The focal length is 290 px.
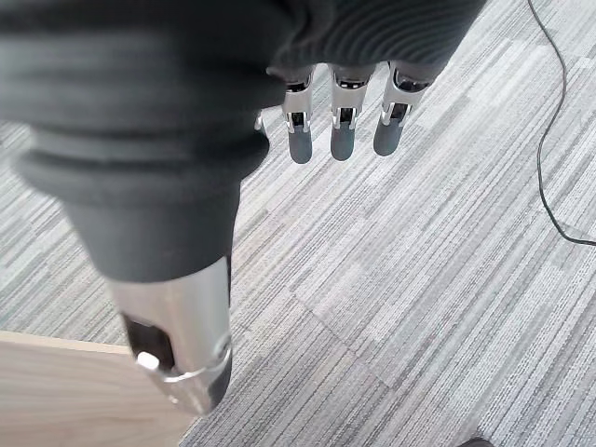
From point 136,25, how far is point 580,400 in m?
0.663

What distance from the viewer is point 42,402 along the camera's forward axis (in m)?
0.308

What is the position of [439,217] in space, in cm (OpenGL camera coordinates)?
(31.6, 4.5, -60.3)

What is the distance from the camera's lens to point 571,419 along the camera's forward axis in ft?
1.400

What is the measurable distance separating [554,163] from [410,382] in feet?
1.771

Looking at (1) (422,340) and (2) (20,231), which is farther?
(2) (20,231)

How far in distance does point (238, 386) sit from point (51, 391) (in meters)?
0.325

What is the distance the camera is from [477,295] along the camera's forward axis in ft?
1.726

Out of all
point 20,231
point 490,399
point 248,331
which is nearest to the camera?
point 490,399

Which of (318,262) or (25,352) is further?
(318,262)

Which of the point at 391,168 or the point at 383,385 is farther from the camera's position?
the point at 391,168

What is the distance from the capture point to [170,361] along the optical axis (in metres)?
0.065

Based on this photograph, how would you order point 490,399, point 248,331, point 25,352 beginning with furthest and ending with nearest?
point 248,331 > point 490,399 > point 25,352

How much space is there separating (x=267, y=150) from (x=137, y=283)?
0.035 m

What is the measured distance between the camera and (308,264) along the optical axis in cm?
61.8

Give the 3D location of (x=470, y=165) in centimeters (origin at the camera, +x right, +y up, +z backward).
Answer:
(40.5, 16.2, -64.2)

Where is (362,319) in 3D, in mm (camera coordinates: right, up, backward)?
(147, -151, -554)

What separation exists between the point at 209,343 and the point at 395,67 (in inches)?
4.12

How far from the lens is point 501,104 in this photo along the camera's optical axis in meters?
0.699

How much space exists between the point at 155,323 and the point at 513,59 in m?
1.056

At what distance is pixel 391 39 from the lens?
0.061 meters

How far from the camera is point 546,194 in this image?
1.908 feet

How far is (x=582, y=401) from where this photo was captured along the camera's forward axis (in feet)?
1.409
